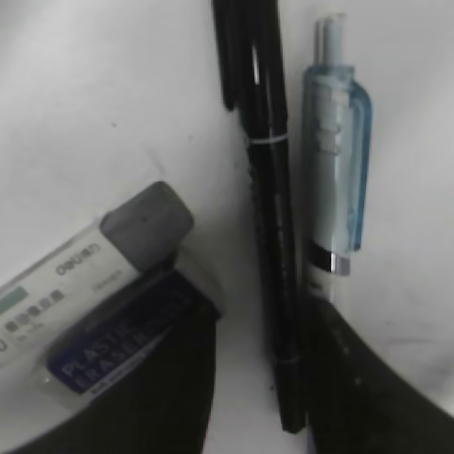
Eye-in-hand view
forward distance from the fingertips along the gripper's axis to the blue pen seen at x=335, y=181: 0.9 centimeters.
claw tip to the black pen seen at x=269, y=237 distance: 2.9 centimeters.
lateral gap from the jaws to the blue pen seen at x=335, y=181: Right by 1.8 centimeters.
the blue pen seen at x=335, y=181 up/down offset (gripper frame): Up by 4.2 centimeters.
